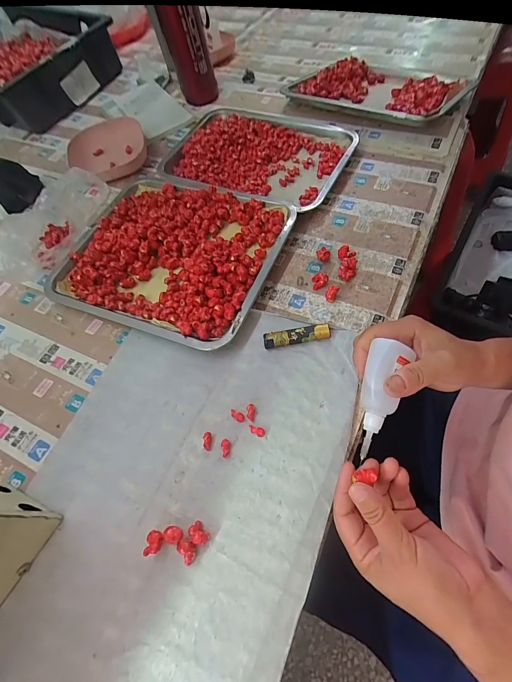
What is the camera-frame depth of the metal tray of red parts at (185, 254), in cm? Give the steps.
Edges: (46, 292), (295, 211)
Real size across the view ≈ 38.6 cm
Size in pixels = sqrt((295 - 46)^2 + (292 - 211)^2) = 262 px
Focal length ≈ 310 px
Depth = focal length * real size / size in pixels = 310 * 38.6 / 262 = 45.7 cm
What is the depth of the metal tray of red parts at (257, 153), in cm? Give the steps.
Edges: (158, 170), (357, 135)
Real size across the view ≈ 36.2 cm
Size in pixels = sqrt((357 - 158)^2 + (170 - 135)^2) = 202 px
Depth = focal length * real size / size in pixels = 310 * 36.2 / 202 = 55.6 cm
